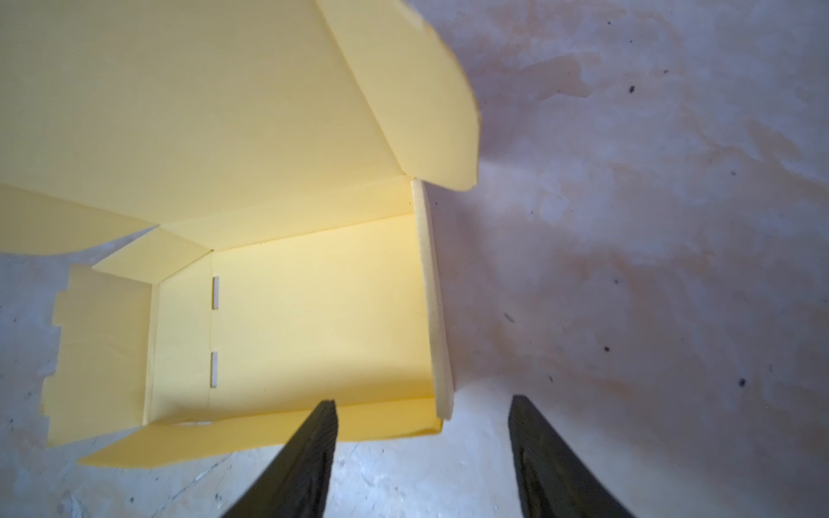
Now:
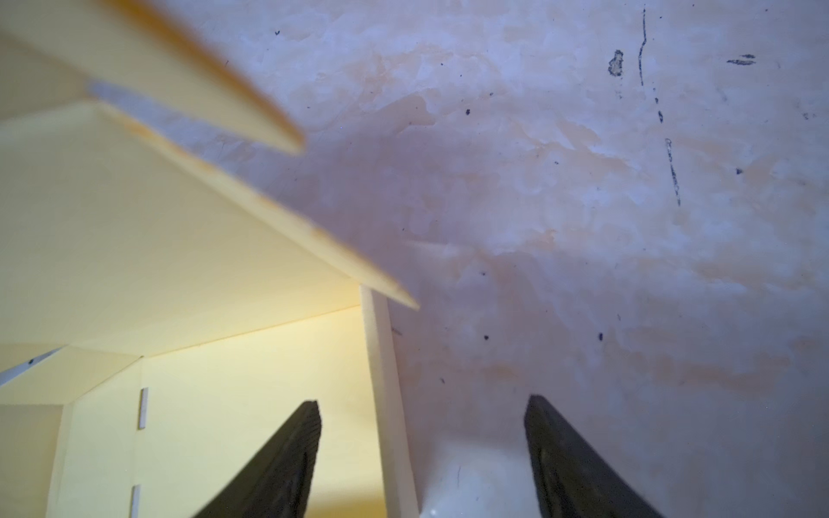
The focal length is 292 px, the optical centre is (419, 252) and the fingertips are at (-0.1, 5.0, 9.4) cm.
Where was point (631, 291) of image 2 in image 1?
[795, 342]
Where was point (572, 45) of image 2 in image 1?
[790, 23]
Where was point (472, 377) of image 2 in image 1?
[583, 384]
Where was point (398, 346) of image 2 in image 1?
[504, 332]
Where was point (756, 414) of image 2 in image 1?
out of view
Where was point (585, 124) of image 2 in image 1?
[784, 131]
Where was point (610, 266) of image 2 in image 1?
[775, 310]
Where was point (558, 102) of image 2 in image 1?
[754, 97]
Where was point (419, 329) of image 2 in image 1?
[533, 321]
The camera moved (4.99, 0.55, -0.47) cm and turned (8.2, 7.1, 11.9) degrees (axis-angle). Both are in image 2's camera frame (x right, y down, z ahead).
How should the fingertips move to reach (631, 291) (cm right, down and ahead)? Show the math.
Same point in image 1: (795, 342)
Lens distortion: small
Without the rotation = (795, 342) rotated by (-8.2, -7.1, -11.9) degrees = (734, 304)
Parallax in x = 734 - 631 = 103 px
Pixels from centre = 734 - 419 = 315 px
Depth = (focal length × move right - pixels from centre × move ahead) / parallax = (292 × 4.99 - 315 × (-0.47)) / 103 = (1457.08 - (-148.05)) / 103 = 1605.13 / 103 = 15.6 cm
Right of the camera = (x - centre x) × depth / focal length = (631 - 419) × 15.6 / 292 = 11.3 cm
Down from the camera = (y - centre y) × depth / focal length = (291 - 252) × 15.6 / 292 = 2.1 cm
From the fingertips = (right, down, depth) - fingertips = (11.3, 2.1, 15.6) - (-0.1, 5.0, 9.4) = (11.4, -2.9, 6.2) cm
Between the fingers? no
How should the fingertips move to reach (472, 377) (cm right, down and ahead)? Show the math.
Same point in image 1: (583, 384)
Lens distortion: small
Without the rotation = (583, 384) rotated by (-8.2, -7.1, -11.9) degrees = (575, 392)
Parallax in x = 575 - 472 = 103 px
Pixels from centre = 575 - 419 = 156 px
Depth = (focal length × move right - pixels from centre × move ahead) / parallax = (292 × 4.99 - 156 × (-0.47)) / 103 = (1457.08 - (-73.32)) / 103 = 1530.4 / 103 = 14.9 cm
Right of the camera ≈ 2.7 cm
Down from the camera ≈ 6.0 cm
From the fingertips = (right, down, depth) - fingertips = (2.7, 6.0, 14.9) - (-0.1, 5.0, 9.4) = (2.8, 1.0, 5.5) cm
Between the fingers? no
